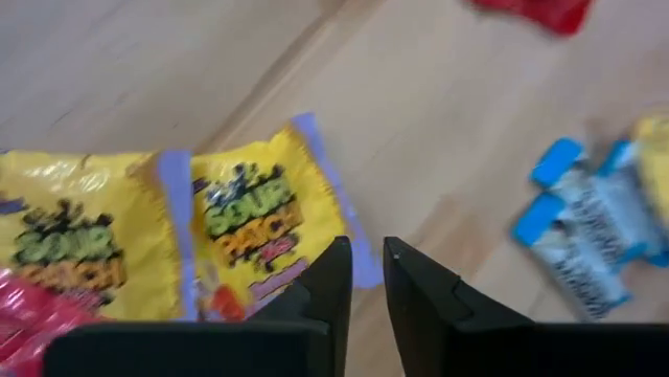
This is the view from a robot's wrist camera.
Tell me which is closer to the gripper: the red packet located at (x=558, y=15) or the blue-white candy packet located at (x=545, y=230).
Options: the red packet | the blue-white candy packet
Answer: the blue-white candy packet
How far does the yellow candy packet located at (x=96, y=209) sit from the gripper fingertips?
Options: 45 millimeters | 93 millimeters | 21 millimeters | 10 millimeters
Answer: 93 millimeters
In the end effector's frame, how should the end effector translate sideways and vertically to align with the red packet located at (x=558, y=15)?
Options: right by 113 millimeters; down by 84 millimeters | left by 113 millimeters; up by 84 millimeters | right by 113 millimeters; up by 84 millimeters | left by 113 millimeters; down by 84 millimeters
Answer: right by 113 millimeters; up by 84 millimeters
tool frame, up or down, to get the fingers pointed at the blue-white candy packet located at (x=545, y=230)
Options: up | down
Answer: down
